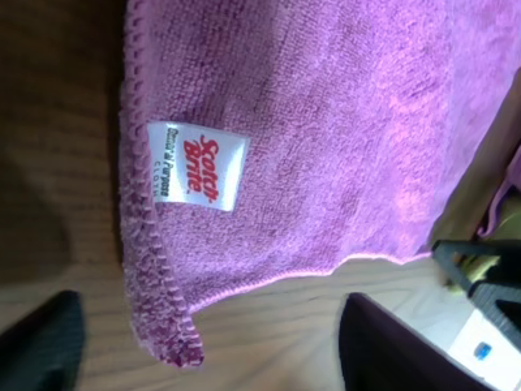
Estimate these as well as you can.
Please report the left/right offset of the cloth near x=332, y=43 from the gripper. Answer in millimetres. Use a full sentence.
Seen from the wrist camera, the cloth near x=332, y=43 is offset from the fingertips by 40 mm right.
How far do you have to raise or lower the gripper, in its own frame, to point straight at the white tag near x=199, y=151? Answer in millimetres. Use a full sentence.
The TCP, moving up or down in the gripper frame to center on the white tag near x=199, y=151, needs to go 30 mm up.
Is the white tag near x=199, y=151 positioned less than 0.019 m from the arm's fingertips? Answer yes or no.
no
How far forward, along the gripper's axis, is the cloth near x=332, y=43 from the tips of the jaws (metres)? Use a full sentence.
To be level with the cloth near x=332, y=43, the gripper must still advance 0.066 m.
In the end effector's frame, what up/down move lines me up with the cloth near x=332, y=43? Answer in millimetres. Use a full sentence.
The gripper's vertical error to the cloth near x=332, y=43, expressed in its own frame, is 48 mm up.
